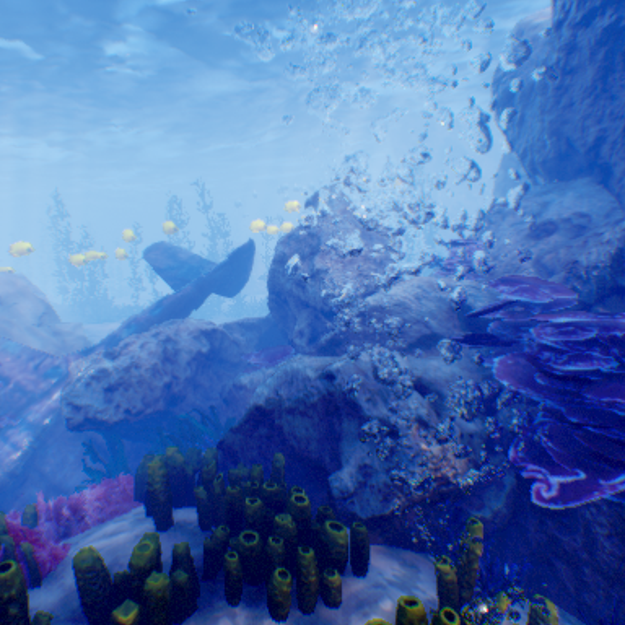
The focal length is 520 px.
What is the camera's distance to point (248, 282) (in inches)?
1644

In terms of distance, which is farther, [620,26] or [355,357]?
[620,26]

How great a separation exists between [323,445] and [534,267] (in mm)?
5071

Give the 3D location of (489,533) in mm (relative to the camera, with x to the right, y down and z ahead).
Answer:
(1565, 1965, 4990)

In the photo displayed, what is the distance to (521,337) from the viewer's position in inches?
266

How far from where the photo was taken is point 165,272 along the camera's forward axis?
1465 centimetres

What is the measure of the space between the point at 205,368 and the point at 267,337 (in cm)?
222

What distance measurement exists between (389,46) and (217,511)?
2418cm

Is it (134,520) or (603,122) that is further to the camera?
(603,122)

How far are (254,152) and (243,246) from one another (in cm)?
3607

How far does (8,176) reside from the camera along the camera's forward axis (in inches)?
1905

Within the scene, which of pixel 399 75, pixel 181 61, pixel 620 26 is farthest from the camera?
pixel 399 75

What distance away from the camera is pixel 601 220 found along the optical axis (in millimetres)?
8597

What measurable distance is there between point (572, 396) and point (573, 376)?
163 millimetres

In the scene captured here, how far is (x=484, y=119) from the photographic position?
40787mm

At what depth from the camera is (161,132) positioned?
36441 millimetres

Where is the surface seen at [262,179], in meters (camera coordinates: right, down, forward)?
(-7.14, -18.64, 70.94)

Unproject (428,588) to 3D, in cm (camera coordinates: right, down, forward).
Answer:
(87, 210, 426)

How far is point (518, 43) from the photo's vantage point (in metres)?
10.8

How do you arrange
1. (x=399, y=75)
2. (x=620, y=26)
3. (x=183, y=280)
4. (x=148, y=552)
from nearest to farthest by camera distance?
(x=148, y=552)
(x=620, y=26)
(x=183, y=280)
(x=399, y=75)

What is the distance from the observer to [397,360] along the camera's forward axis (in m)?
5.99

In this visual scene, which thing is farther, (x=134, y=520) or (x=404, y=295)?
(x=404, y=295)

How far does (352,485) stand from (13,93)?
28.1 meters
